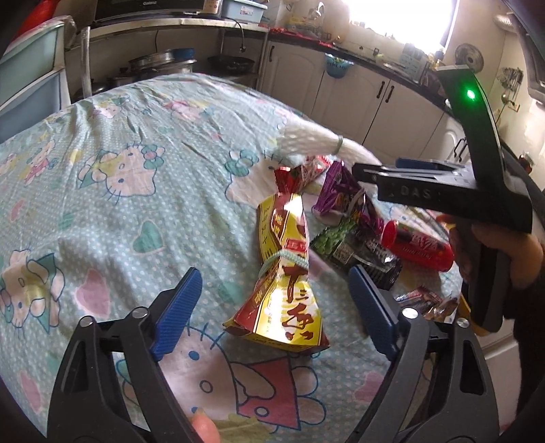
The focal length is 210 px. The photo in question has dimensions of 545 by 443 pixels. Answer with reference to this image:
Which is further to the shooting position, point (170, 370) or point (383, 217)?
point (383, 217)

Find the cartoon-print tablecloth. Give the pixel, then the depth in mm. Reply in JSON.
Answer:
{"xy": [136, 177], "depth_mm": 179}

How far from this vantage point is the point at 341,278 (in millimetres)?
153

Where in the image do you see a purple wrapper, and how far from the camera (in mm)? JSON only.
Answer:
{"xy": [336, 191], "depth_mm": 190}

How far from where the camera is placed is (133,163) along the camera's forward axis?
0.627 ft

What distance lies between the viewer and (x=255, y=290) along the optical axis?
10.7 cm

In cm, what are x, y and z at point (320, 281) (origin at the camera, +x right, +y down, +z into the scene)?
(3.6, 4.8, 14.9)

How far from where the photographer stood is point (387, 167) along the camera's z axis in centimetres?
15.1

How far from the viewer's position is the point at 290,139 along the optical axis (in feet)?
0.738

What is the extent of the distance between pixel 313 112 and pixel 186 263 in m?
1.445

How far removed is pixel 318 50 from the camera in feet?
3.248

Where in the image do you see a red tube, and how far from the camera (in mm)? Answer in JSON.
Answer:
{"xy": [417, 245], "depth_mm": 164}

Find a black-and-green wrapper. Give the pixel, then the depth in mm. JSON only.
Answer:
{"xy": [351, 250], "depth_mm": 154}

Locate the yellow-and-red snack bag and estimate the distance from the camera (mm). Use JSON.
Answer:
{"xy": [284, 293], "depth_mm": 115}

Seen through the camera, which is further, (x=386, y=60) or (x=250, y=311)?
(x=386, y=60)

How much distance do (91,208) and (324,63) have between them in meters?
1.408

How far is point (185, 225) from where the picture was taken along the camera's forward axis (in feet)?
0.516

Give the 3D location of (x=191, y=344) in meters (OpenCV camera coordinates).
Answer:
(-0.048, 0.075, 0.102)

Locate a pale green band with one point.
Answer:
[284, 254]

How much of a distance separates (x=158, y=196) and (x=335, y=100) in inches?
53.93

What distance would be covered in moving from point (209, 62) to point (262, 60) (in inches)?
14.45

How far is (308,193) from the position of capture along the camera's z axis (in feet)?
0.697

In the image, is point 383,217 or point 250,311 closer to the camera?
point 250,311
